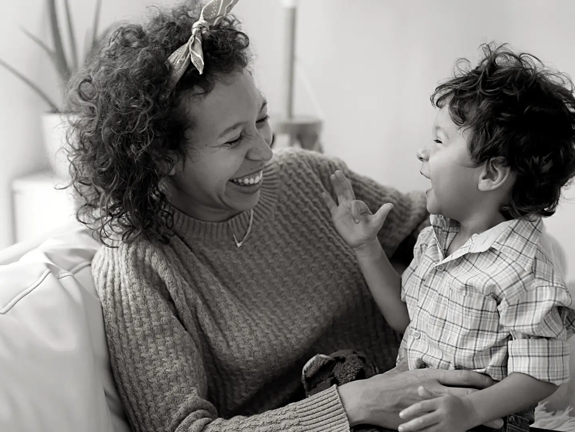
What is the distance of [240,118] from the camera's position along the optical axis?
56.1 inches

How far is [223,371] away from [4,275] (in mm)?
478

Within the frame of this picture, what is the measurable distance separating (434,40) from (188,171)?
1.88 metres

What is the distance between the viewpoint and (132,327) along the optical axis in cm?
130

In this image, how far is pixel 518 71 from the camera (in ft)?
4.22

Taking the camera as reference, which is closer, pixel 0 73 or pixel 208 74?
pixel 208 74

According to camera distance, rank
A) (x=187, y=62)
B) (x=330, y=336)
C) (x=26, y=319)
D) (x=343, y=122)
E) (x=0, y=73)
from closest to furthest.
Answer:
(x=26, y=319) < (x=187, y=62) < (x=330, y=336) < (x=0, y=73) < (x=343, y=122)

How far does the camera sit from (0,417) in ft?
3.33

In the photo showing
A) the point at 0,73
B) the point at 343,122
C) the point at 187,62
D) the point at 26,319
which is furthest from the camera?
the point at 343,122

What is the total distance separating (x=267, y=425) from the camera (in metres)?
1.24

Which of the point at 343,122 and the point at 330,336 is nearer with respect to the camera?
the point at 330,336

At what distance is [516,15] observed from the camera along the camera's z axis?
283 centimetres

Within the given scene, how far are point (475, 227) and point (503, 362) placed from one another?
10.1 inches

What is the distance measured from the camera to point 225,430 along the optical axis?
4.05 ft

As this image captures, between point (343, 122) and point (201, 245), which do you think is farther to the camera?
point (343, 122)

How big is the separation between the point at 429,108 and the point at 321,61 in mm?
552

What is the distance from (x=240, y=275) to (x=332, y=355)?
26cm

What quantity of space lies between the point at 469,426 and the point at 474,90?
23.7 inches

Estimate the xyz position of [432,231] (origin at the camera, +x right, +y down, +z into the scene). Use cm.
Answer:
(30, 3, 147)

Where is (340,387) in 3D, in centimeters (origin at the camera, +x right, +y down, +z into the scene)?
(10, 32, 132)

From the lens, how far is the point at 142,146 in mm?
1361

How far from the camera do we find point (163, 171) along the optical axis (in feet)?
4.70

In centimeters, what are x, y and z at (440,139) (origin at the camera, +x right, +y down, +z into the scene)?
(29, -15, 135)
